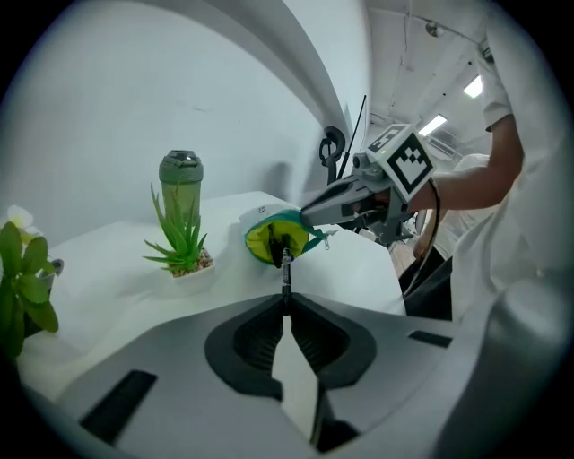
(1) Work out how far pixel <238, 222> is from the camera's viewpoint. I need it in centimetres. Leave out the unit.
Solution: 32.8
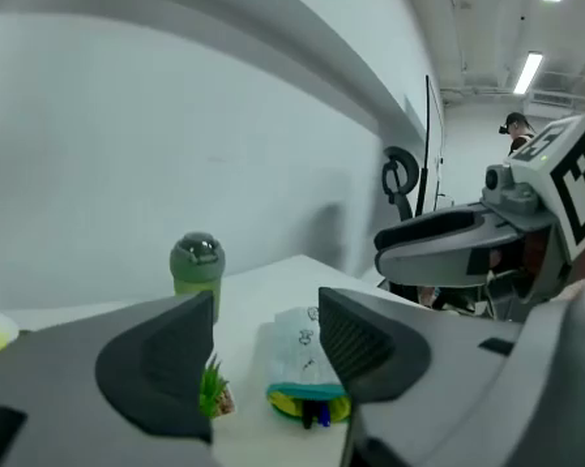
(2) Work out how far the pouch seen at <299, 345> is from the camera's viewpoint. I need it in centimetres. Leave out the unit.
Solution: 24.7
